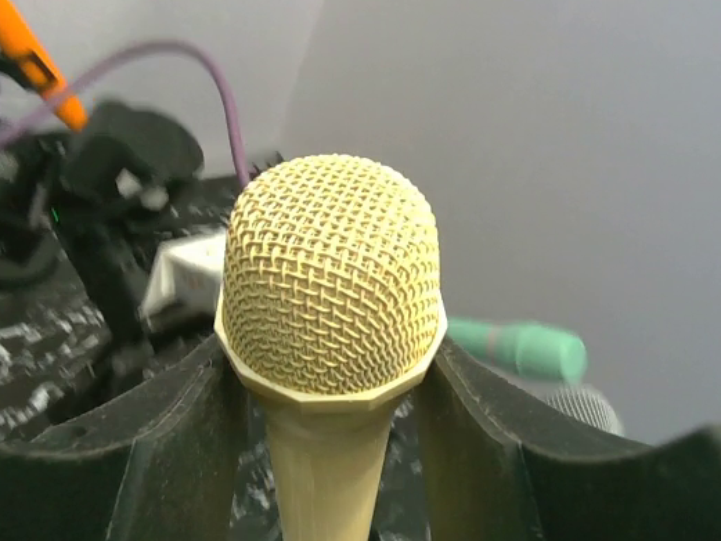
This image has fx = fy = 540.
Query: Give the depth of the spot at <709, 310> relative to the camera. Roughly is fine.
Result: Around 558 mm.
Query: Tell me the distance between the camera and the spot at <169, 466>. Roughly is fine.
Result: Around 76 mm.
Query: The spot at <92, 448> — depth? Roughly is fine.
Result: Approximately 64 mm.
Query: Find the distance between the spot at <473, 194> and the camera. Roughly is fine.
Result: 746 mm or so.
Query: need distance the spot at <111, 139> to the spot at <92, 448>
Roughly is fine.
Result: It comes to 283 mm.
